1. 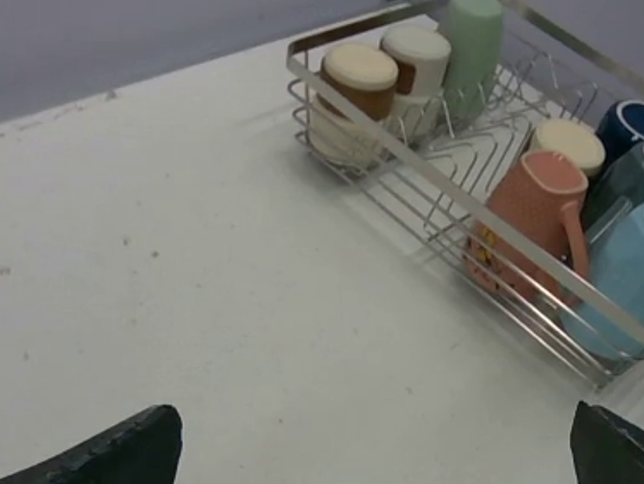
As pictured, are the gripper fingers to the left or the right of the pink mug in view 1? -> left
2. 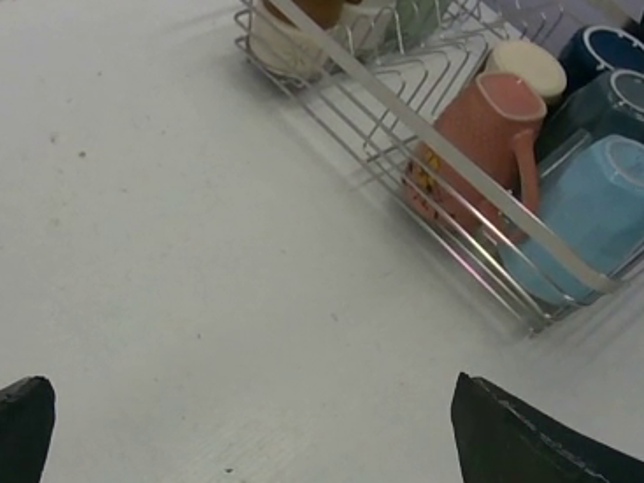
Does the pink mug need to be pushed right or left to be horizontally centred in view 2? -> left
